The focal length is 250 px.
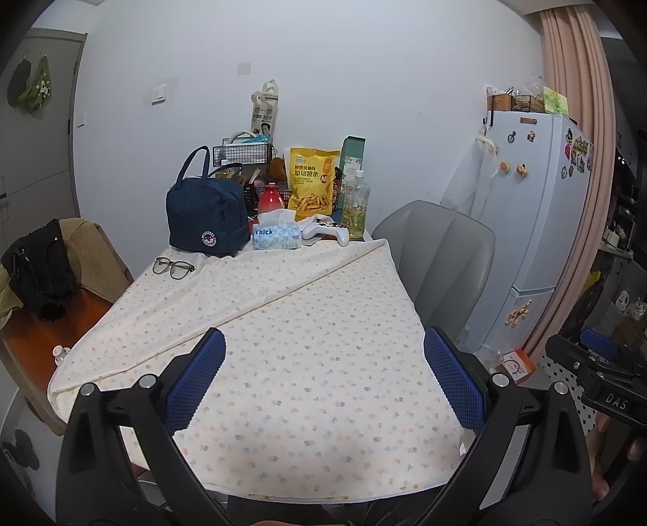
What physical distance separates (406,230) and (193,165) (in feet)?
3.485

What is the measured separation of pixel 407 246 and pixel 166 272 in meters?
0.792

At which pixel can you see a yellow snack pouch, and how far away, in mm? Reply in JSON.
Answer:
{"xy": [313, 179], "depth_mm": 970}

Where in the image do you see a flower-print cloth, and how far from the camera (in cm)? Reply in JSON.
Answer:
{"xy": [307, 356], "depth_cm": 38.7}

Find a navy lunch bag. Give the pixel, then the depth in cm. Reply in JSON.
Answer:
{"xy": [208, 216], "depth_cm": 57.7}

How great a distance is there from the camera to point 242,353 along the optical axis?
37.6cm

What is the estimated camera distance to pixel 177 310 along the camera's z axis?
0.435m

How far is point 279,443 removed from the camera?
0.247 m

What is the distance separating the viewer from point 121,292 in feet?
1.734

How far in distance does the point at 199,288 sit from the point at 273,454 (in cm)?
38.8

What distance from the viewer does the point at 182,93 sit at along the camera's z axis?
0.903 m

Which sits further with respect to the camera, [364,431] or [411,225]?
[411,225]

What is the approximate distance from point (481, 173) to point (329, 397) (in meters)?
1.373

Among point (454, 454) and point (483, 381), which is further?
point (454, 454)

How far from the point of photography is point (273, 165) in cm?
107.3

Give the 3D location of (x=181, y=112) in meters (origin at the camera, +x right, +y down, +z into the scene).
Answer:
(-0.724, -0.752, 0.950)

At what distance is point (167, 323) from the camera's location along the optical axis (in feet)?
1.308

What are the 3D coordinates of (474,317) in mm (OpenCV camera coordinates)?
(875, 336, 1224)

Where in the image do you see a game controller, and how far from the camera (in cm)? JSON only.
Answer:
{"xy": [326, 231], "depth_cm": 80.2}

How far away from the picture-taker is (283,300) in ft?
1.696

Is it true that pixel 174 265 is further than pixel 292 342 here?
Yes

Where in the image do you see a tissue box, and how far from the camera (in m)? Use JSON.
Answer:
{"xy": [277, 238], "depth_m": 0.688}

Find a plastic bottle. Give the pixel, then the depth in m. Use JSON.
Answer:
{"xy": [356, 204], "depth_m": 0.812}
